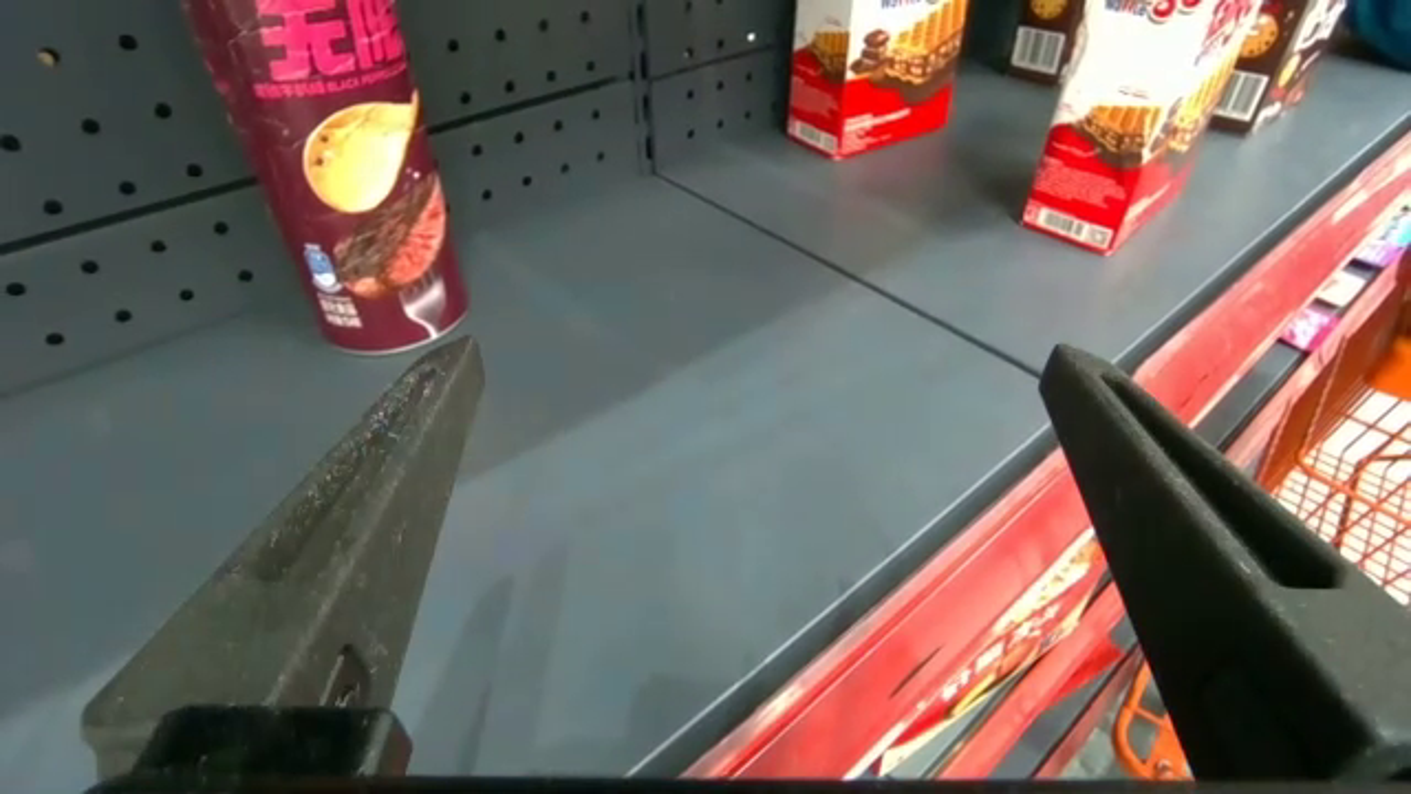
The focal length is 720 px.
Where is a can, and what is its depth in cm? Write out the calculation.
Pixel: (305, 56)
Endpoints: (264, 183), (425, 140)
Size in the image = √((425 − 264)² + (183 − 140)²) = 167 px
Physical size ≈ 5.9 cm
Depth = focal length × physical size / size in the image = 720 × 5.9 / 167 = 25.4 cm
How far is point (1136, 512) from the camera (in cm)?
9.5
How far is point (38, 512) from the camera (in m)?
0.242
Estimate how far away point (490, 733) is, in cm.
19.0
